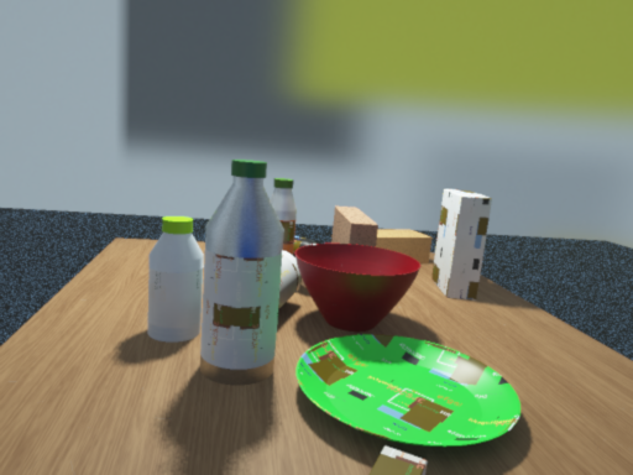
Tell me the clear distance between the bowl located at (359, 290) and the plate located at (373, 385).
3.0 cm
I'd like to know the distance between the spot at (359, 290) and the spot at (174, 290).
18.7 cm
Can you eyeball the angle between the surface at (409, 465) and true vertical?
90°
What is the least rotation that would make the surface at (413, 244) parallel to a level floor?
88°
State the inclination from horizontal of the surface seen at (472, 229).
90°
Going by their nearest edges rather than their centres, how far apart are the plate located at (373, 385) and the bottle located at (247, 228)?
2.4 cm
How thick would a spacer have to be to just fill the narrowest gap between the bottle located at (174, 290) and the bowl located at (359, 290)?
10.5 cm
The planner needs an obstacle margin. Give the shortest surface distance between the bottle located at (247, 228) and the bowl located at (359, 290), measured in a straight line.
7.3 cm
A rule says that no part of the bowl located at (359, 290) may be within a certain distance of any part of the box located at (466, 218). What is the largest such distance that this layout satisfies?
12.7 cm
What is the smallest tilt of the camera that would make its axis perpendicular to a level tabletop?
79°
